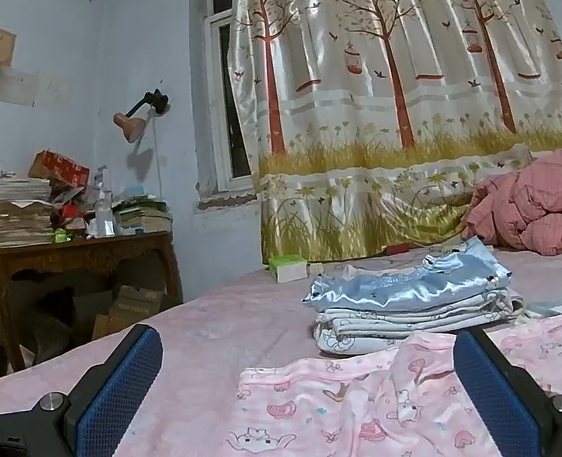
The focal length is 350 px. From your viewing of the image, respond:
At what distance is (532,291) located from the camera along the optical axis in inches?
19.53

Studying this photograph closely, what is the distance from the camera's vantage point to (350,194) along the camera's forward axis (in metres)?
1.193

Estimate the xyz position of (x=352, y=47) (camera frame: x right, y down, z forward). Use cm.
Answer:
(28.5, -74.5, 126.3)

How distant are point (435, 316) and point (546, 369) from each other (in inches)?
7.22

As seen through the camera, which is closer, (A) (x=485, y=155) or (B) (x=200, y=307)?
(B) (x=200, y=307)

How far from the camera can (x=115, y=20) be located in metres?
1.688

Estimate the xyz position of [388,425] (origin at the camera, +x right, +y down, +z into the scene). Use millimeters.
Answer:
(85, 162, 239)

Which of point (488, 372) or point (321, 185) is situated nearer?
point (488, 372)

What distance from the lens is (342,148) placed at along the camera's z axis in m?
1.194

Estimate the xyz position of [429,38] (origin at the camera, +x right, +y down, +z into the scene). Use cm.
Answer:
(57.8, -76.2, 113.4)

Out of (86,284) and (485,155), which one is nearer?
(485,155)

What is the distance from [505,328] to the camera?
0.368 metres

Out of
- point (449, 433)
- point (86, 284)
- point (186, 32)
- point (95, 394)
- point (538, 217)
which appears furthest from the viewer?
point (186, 32)

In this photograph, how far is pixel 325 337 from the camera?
1.457 feet

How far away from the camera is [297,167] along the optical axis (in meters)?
1.246

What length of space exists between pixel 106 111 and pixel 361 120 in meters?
1.392

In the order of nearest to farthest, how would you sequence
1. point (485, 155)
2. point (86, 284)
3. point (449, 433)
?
point (449, 433)
point (485, 155)
point (86, 284)

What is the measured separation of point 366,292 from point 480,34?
1.215 metres

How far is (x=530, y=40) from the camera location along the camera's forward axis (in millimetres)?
1025

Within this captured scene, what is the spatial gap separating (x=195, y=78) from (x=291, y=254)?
40.48 inches

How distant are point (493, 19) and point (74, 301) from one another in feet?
7.018

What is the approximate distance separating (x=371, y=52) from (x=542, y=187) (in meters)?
0.860

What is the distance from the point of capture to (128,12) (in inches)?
65.35
